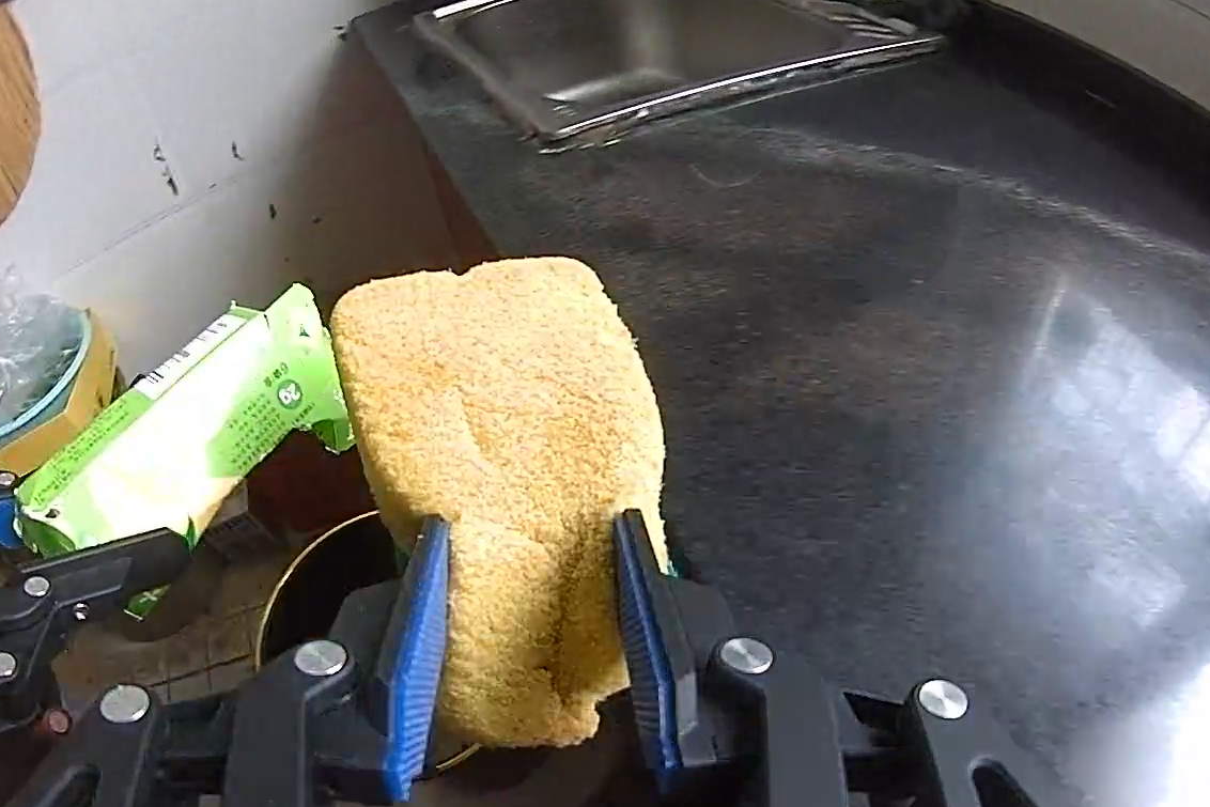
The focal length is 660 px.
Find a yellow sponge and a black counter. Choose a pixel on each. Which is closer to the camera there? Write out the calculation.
Yellow sponge: at (509, 444), depth ≈ 12.8 cm
Black counter: at (904, 315), depth ≈ 24.7 cm
Depths: 12.8 < 24.7
Closer: yellow sponge
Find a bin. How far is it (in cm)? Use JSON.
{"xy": [327, 583], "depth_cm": 56.5}
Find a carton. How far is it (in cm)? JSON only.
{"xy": [188, 422], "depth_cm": 17.6}
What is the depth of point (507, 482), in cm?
12.3
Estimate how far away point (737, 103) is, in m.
0.410
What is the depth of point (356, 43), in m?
0.907
